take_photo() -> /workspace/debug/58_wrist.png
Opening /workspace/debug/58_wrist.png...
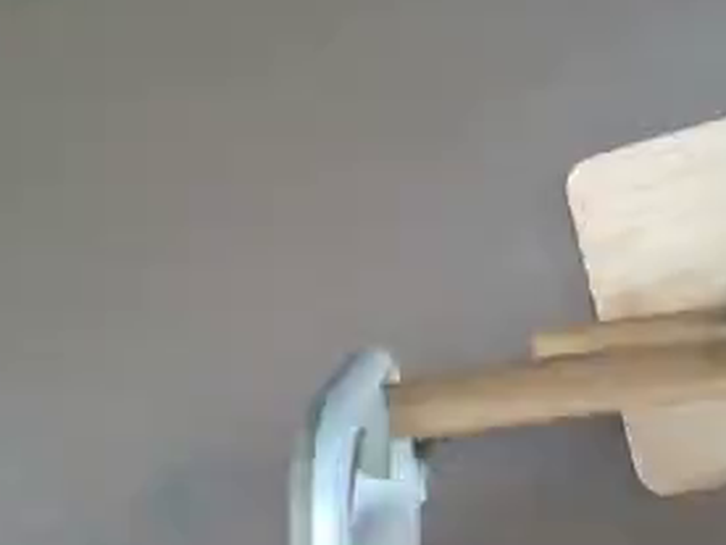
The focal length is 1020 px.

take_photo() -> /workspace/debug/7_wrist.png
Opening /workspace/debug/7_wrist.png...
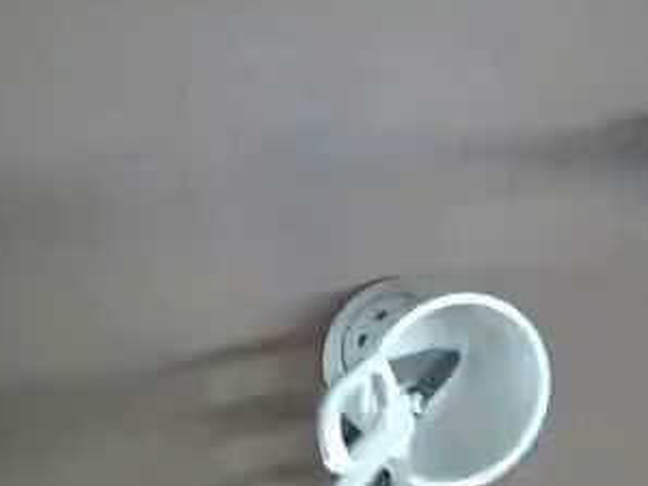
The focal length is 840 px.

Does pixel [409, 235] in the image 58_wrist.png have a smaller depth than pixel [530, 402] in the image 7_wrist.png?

No.

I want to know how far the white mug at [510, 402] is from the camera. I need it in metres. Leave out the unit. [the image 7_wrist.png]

0.414

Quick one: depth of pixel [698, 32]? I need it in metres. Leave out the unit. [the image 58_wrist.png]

0.470

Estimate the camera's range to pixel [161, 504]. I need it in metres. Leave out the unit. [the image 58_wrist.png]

0.556

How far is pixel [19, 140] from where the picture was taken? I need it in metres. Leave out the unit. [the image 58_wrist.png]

0.581

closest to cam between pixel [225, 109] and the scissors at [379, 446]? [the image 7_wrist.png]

scissors at [379, 446]

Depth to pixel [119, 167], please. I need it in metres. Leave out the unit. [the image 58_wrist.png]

0.562

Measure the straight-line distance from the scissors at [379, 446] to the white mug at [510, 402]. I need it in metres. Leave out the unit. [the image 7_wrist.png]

0.101

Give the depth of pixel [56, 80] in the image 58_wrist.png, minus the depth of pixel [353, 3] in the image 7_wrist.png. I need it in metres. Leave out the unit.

0.134

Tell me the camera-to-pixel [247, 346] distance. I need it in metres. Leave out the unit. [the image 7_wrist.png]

0.443

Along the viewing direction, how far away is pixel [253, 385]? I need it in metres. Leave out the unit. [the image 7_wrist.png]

0.446

